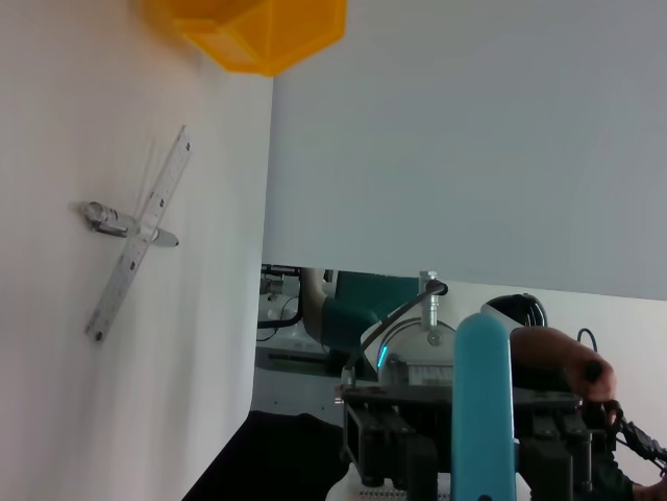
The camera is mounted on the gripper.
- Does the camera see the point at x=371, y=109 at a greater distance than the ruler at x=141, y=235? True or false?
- True
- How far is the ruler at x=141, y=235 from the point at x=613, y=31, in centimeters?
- 64.2 cm
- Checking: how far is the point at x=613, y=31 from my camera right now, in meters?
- 0.777 m
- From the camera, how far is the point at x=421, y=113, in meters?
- 0.814 m
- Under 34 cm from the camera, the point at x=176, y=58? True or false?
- False
